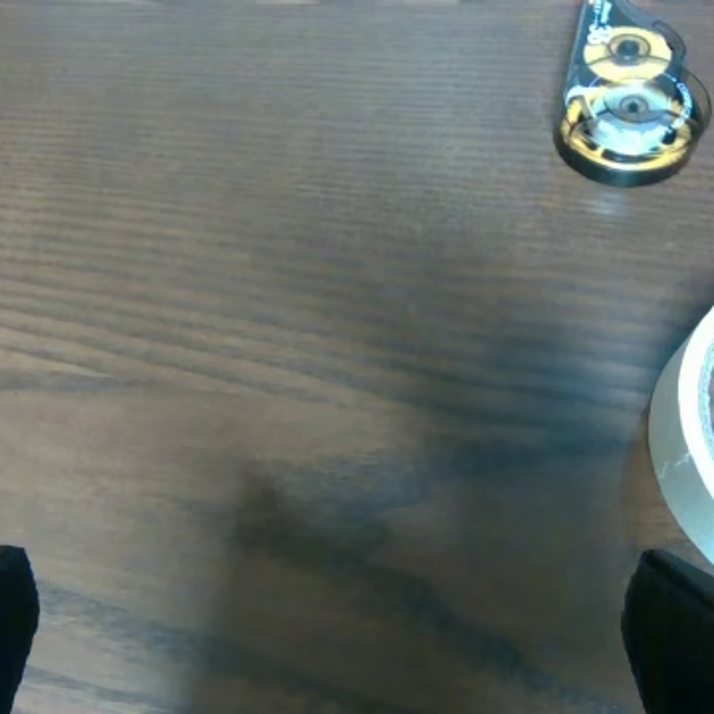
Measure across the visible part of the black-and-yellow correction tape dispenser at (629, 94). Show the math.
Physical size ≈ 4.8 cm
Opposite edges: (565, 80), (708, 113)
Size in pixels = √((708 - 565)² + (113 - 80)²) = 147 px
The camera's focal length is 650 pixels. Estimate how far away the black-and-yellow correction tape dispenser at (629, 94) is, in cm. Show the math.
Distance from the camera = focal length × physical size / size in pixels = 650 × 4.8 / 147 = 21.2 cm
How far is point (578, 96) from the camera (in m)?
0.220
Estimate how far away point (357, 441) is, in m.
0.188
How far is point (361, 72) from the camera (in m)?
0.253
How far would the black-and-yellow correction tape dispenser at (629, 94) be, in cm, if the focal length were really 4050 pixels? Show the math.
Distance from the camera = focal length × physical size / size in pixels = 4050 × 4.8 / 147 = 132.2 cm
